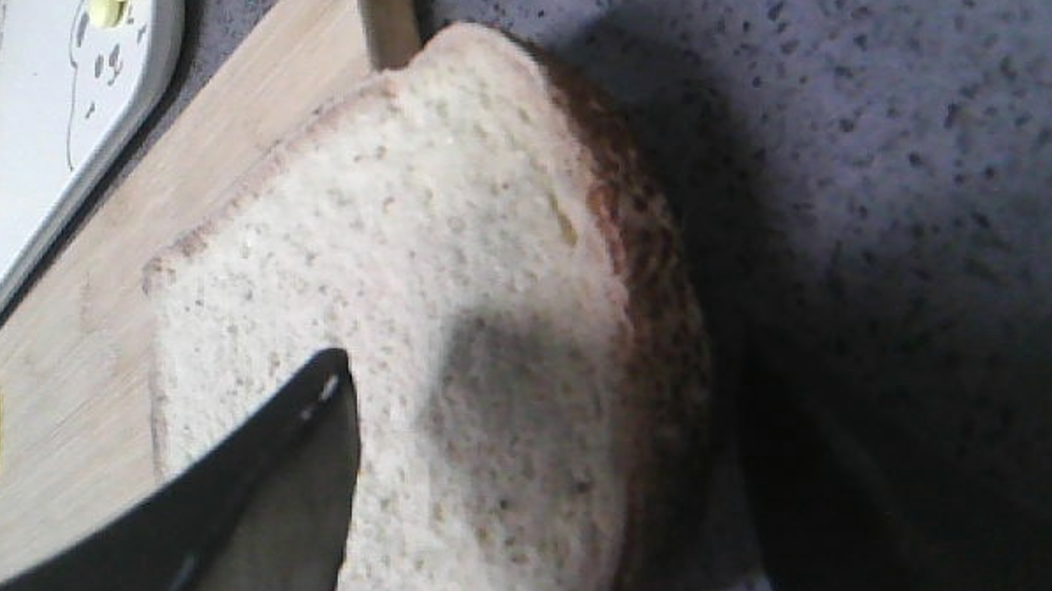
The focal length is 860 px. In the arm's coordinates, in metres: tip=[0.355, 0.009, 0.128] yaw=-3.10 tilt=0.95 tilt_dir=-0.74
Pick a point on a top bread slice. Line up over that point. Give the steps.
Top bread slice: pixel (460, 227)
Going straight down, the gripper lands at: (560, 405)
Error right in the picture ≈ -0.019 m
Error up in the picture ≈ 0.027 m
Picture right, in the arm's axes = (cos(yaw), sin(yaw)) = (cos(-3.10), sin(-3.10)) = (-0.999, -0.042)
Picture up, in the arm's axes = (-sin(yaw), cos(yaw)) = (0.042, -0.999)
Move = error right × picture right + error up × picture up = -0.019 × (-0.999, -0.042) + 0.027 × (0.042, -0.999) = (0.020, -0.026) m
Goal = tip + move = (0.355, 0.009) + (0.020, -0.026) = (0.375, -0.017) m
Length of the move = √(0.020² + (-0.026)²) = 0.033 m
Lined up before the move (within 0.02 m)? 0.033 ≥ 0.02, so no
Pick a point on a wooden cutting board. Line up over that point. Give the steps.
Wooden cutting board: pixel (69, 356)
Going straight down, the gripper lands at: (560, 405)
Error right in the picture ≈ -0.249 m
Error up in the picture ≈ 0.017 m
Picture right, in the arm's axes = (cos(yaw), sin(yaw)) = (cos(-3.10), sin(-3.10)) = (-0.999, -0.042)
Picture up, in the arm's axes = (-sin(yaw), cos(yaw)) = (0.042, -0.999)
Move = error right × picture right + error up × picture up = -0.249 × (-0.999, -0.042) + 0.017 × (0.042, -0.999) = (0.249, -0.007) m
Goal = tip + move = (0.355, 0.009) + (0.249, -0.007) = (0.604, 0.002) m
Length of the move = √(0.249² + (-0.007)²) = 0.249 m
Lined up before the move (within 0.02 m)? 0.249 ≥ 0.02, so no
